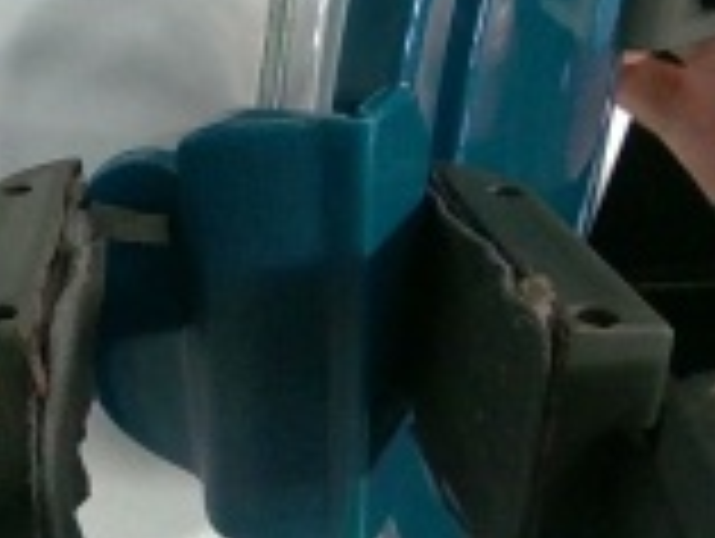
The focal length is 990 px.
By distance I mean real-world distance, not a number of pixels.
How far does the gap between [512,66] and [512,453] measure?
0.085 metres

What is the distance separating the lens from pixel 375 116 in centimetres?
9.2

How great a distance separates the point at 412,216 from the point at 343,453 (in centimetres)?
2.5

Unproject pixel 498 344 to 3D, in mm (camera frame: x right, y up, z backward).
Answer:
(11, -6, -87)

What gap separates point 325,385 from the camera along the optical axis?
0.100 metres

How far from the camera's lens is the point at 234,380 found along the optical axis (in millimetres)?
101

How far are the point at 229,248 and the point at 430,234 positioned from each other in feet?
0.067

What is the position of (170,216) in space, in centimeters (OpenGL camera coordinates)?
(-2.0, 0.5, -10.2)

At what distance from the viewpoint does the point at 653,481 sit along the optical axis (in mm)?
78

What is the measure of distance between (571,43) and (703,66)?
0.437 ft

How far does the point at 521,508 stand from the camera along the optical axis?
3.26 inches

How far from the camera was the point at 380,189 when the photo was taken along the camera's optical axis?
0.095 meters

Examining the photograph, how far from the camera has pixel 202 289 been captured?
0.098 m

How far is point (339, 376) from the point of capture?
0.099m

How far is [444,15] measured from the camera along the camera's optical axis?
106 mm

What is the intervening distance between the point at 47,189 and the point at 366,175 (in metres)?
0.032

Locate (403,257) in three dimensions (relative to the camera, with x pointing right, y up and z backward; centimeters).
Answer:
(0.4, 0.1, -10.2)
